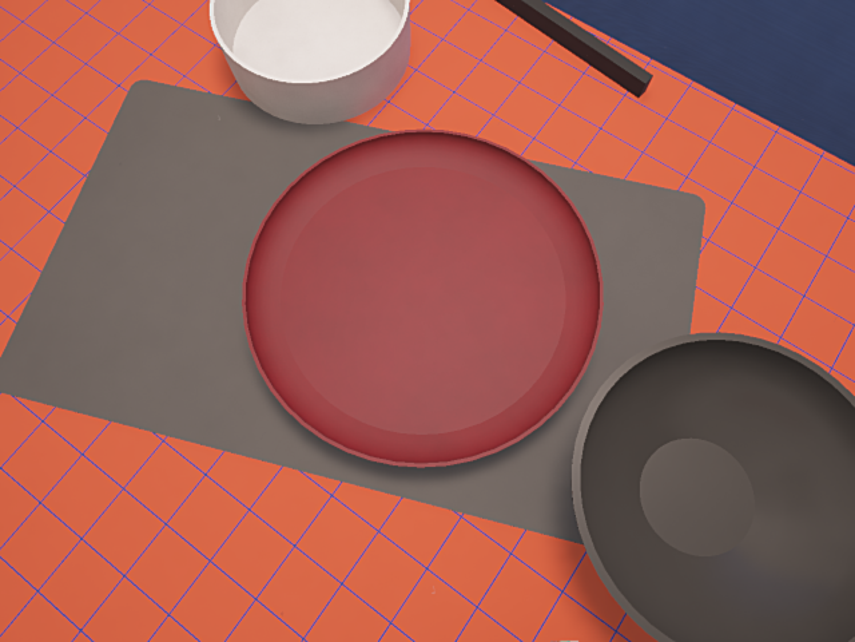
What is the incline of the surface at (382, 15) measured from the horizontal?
0°
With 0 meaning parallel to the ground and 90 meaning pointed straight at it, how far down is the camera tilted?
72°
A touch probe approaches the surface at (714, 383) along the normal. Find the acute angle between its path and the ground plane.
45°
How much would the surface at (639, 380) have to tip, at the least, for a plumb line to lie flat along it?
34°
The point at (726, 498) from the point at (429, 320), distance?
7.8 inches
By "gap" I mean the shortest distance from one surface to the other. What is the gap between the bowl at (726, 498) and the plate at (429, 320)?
0.9 inches
